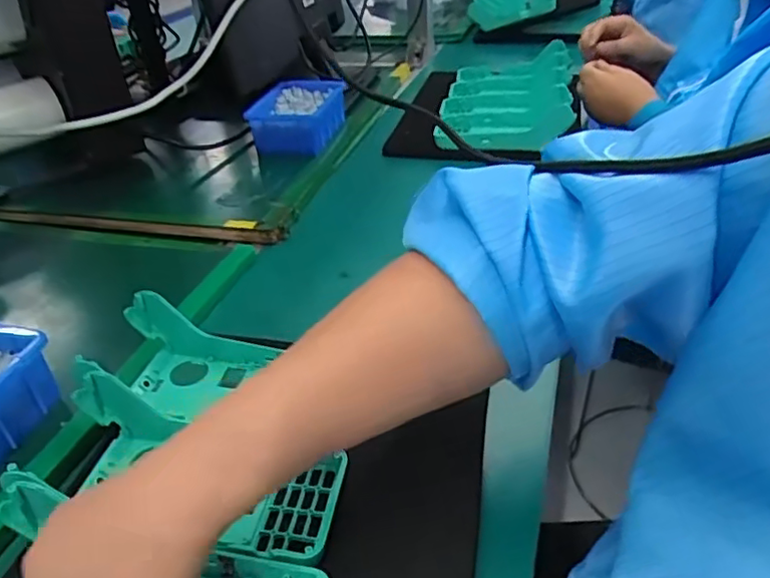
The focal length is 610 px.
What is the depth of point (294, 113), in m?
0.777
